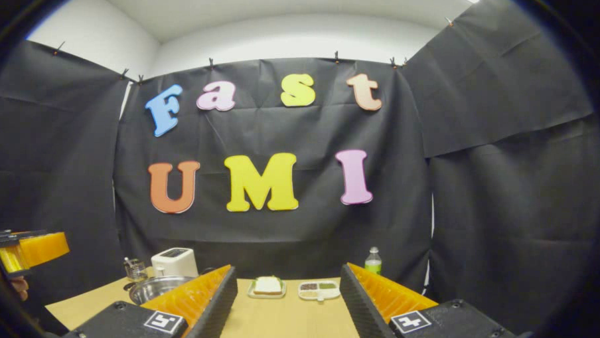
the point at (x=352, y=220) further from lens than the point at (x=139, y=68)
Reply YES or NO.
NO.

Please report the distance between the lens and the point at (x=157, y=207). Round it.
95cm.

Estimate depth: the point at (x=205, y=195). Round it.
101cm.

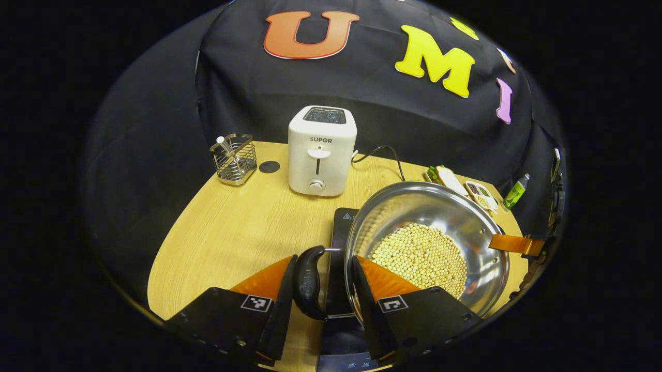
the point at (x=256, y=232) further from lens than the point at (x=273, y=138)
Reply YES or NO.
NO.

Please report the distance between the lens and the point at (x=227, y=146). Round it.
25cm.

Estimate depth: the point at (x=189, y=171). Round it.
42cm.

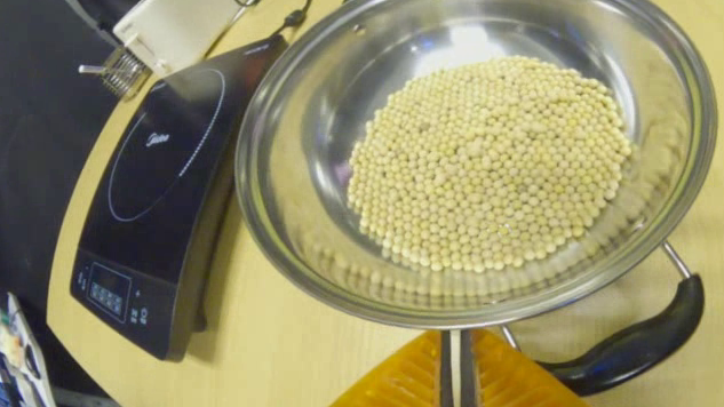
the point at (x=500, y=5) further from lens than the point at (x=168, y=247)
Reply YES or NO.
NO.

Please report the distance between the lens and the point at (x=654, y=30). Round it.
12cm.

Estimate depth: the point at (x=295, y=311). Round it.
25cm.

